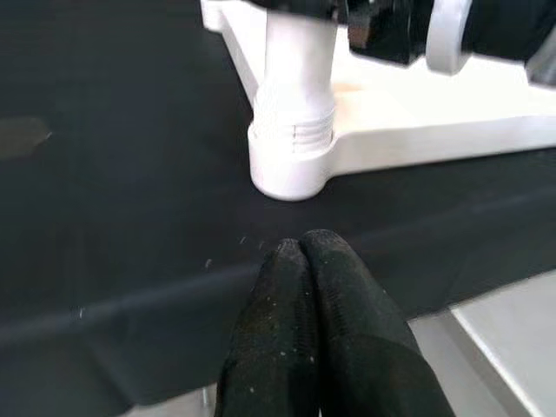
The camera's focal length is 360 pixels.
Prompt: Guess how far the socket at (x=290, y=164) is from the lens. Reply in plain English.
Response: Maybe 22.9 centimeters.

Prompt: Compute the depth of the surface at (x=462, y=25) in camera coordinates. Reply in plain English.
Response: That's 12.5 centimeters.

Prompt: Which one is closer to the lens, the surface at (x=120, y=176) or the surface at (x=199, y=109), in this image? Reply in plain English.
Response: It's the surface at (x=120, y=176).

